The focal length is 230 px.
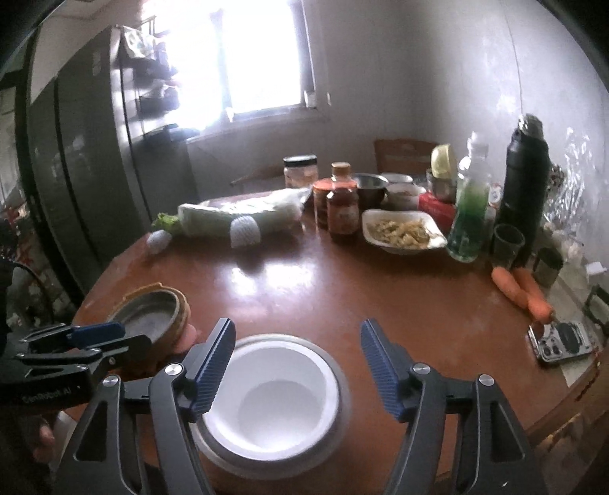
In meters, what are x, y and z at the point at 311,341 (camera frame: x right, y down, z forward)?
(0.014, 0.099, 0.277)

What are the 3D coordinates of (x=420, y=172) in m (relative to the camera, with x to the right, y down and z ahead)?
(0.688, -0.507, 1.157)

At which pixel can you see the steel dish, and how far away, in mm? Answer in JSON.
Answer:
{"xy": [152, 316], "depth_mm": 296}

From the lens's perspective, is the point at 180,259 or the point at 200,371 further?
the point at 180,259

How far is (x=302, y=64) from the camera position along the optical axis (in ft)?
3.621

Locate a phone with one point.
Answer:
(562, 340)

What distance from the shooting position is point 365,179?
25.64 inches

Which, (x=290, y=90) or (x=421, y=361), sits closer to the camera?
(x=421, y=361)

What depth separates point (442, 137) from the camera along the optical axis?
1017 millimetres

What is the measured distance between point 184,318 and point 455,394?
29.7 cm

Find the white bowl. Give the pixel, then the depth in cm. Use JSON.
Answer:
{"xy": [278, 396], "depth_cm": 20.1}

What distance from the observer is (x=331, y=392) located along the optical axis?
0.156 m

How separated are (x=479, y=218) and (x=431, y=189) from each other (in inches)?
6.52

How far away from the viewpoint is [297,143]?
1.321 metres

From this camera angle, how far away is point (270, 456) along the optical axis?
0.117 m

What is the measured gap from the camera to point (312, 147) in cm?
133.0

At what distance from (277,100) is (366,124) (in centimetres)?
58.9

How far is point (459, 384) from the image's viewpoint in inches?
2.54

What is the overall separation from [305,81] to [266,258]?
4.395 ft
